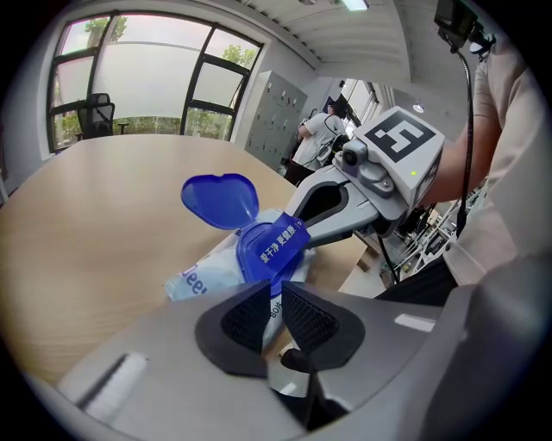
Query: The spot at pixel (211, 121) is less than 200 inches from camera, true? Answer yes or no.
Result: yes
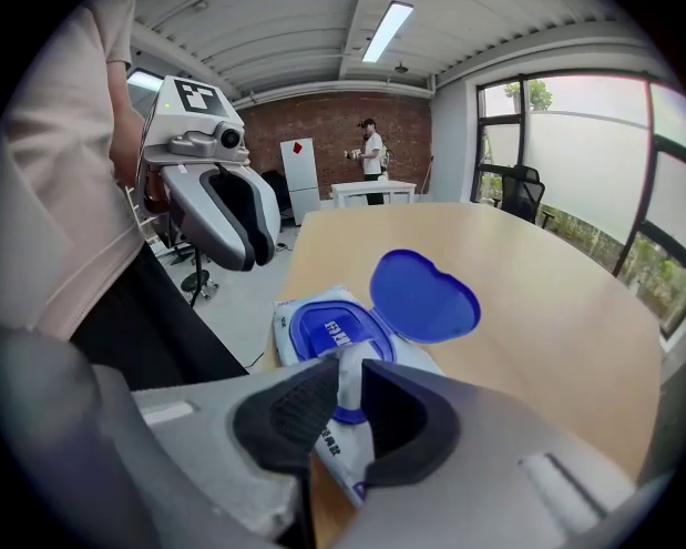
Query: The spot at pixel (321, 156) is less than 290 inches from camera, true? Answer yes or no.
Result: yes
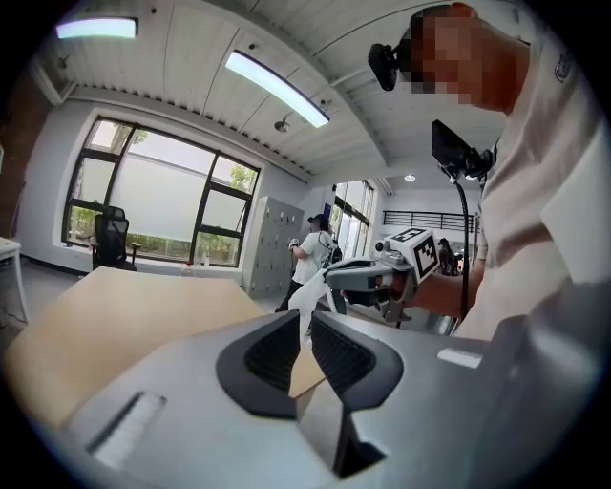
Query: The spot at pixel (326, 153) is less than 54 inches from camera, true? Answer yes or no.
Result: no
